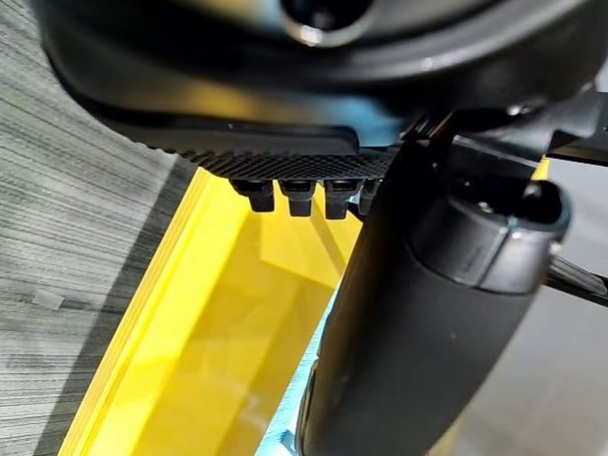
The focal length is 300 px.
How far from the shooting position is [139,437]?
538 millimetres

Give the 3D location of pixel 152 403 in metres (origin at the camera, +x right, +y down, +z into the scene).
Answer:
(-0.264, 0.307, 0.532)

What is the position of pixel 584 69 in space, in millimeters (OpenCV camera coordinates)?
(42, -24, 43)

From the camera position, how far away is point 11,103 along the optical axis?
0.459 metres

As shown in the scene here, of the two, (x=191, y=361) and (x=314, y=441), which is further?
(x=191, y=361)

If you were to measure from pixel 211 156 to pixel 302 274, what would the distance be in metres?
0.629

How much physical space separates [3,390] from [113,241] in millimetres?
323

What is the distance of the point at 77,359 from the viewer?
2.051 feet

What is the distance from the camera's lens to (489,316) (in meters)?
0.056

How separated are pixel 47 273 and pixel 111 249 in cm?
10.1

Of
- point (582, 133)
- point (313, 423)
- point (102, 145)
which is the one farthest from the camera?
point (102, 145)

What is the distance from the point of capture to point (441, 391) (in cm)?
6.6

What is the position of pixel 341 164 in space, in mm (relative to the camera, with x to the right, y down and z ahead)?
(11, -18, 88)

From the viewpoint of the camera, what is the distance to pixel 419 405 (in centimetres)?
6.9

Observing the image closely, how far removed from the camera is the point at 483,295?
0.054 m

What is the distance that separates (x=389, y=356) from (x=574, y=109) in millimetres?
59

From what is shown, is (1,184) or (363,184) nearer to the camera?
(363,184)

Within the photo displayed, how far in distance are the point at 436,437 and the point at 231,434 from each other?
2.628ft

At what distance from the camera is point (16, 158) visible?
48.2 centimetres

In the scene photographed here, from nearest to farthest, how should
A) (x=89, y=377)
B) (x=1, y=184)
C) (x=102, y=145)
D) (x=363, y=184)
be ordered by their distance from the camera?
(x=363, y=184) < (x=1, y=184) < (x=102, y=145) < (x=89, y=377)

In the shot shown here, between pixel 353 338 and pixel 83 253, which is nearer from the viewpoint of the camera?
pixel 353 338

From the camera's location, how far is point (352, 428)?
0.079 metres

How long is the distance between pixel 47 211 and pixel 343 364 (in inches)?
24.76
